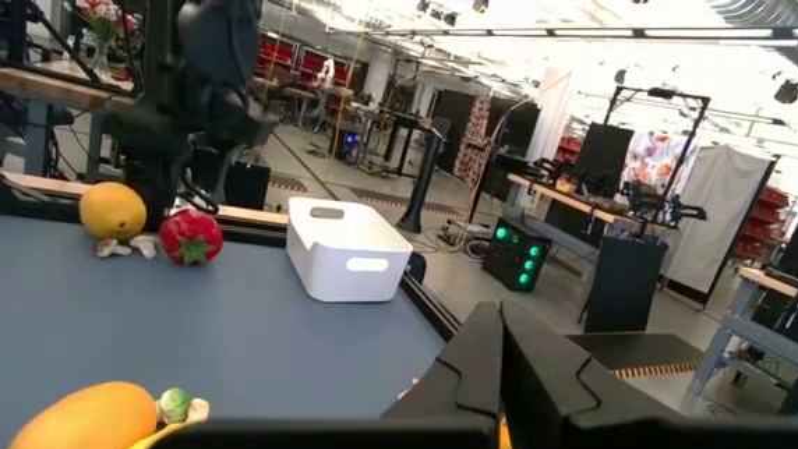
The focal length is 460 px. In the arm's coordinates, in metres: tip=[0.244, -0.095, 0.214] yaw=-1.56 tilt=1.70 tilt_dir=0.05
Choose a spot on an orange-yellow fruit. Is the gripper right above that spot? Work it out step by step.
Orange-yellow fruit: at (73, 441)
Going straight down, the gripper lands: below the picture
Offset right in the picture ≈ -0.168 m
Offset up in the picture ≈ 0.113 m
Picture right, in the arm's axes = (cos(yaw), sin(yaw)) = (cos(-1.56), sin(-1.56)) = (0.011, -1.000)
Picture up, in the arm's axes = (-sin(yaw), cos(yaw)) = (1.000, 0.011)
Move = offset right · picture right + offset up · picture up = -0.168 · (0.011, -1.000) + 0.113 · (1.000, 0.011) = (0.111, 0.169) m
New position = tip + move = (0.244, -0.095) + (0.111, 0.169) = (0.355, 0.074) m
Distance to move = √(0.111² + 0.169²) = 0.202 m
Lined up (within 0.02 m)? 0.202 ≥ 0.02, so no
